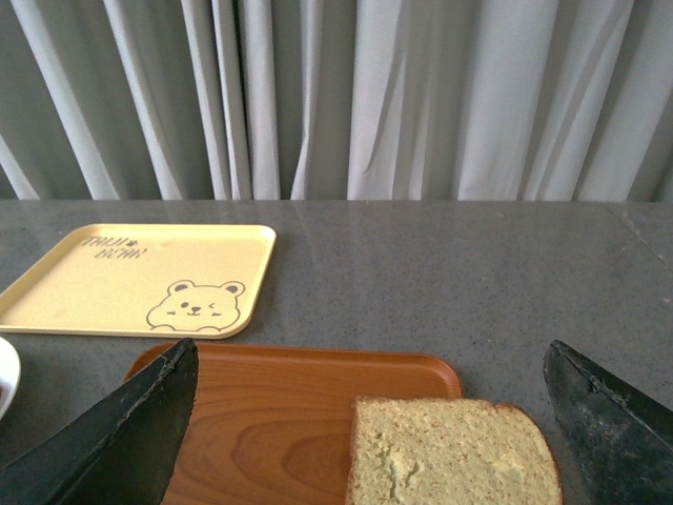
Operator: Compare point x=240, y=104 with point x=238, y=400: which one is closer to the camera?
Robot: point x=238, y=400
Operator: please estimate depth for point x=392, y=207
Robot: 0.690 meters
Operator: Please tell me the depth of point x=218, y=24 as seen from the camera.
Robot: 0.559 meters
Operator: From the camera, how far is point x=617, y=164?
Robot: 0.645 meters
